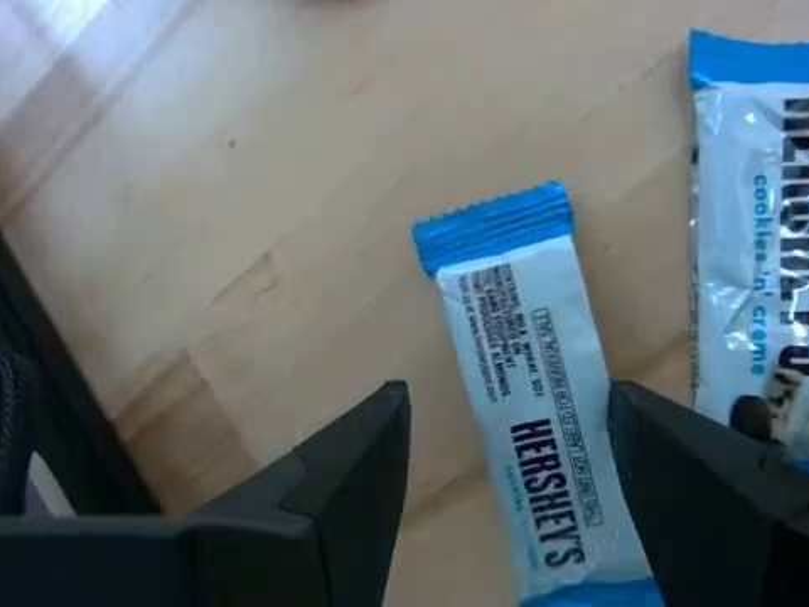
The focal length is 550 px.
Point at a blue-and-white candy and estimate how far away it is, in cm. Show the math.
Pixel: (523, 442)
Endpoints: (472, 409), (607, 379)
Span in the image = √((607 - 472)² + (409 - 379)²) = 138 px
Physical span ≈ 2.8 cm
Distance from the camera = focal length · physical span / span in the image = 550 · 2.8 / 138 = 11.2 cm
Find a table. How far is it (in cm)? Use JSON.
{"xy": [221, 201], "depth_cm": 13.7}
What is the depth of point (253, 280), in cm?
13.6
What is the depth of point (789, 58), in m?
0.10
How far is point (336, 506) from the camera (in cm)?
6.3
